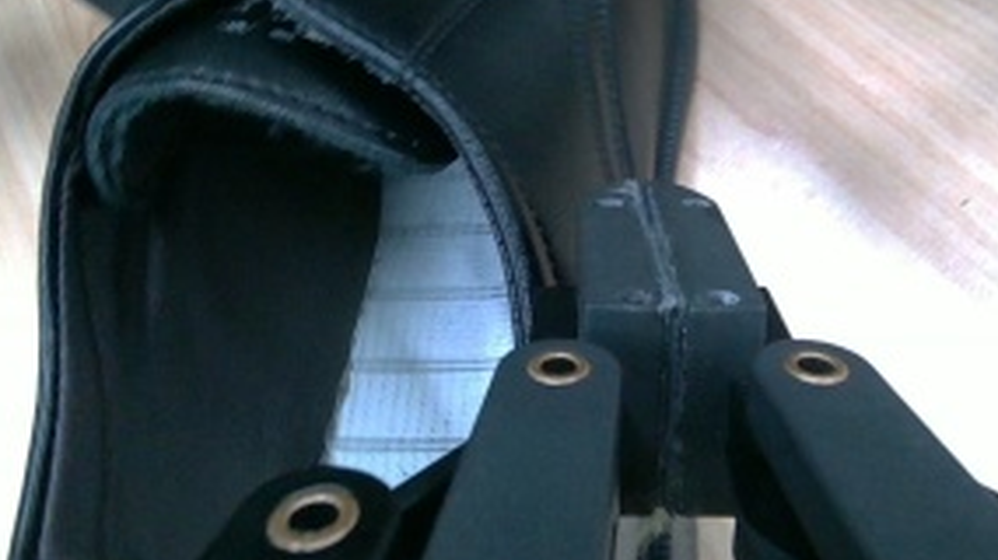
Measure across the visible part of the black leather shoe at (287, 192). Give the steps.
True size ≈ 9.9 cm
Opposite edges: (110, 35), (463, 349)
Apparent size = √((463 − 110)² + (349 − 35)²) = 472 px
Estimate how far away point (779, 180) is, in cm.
17.3
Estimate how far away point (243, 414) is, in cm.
18.2
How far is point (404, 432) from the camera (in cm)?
18.0
